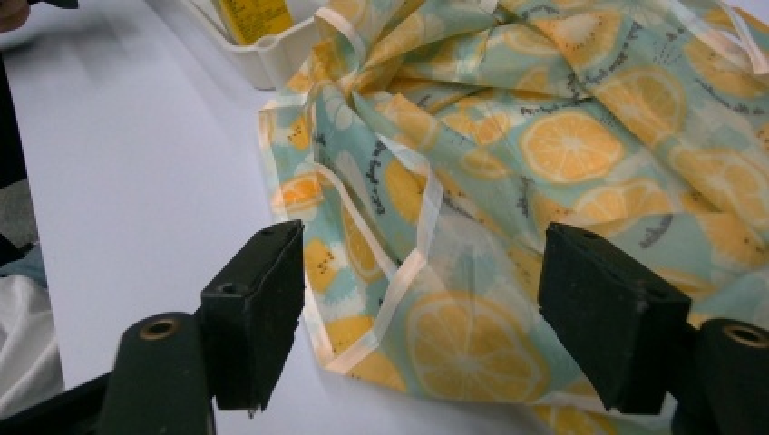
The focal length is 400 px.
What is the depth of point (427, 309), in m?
0.14
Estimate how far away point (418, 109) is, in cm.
18.8
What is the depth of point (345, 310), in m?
0.18
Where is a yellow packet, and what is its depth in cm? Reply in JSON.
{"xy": [254, 19], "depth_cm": 27.9}
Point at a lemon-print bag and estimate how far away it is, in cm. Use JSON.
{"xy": [470, 122], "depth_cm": 23.3}
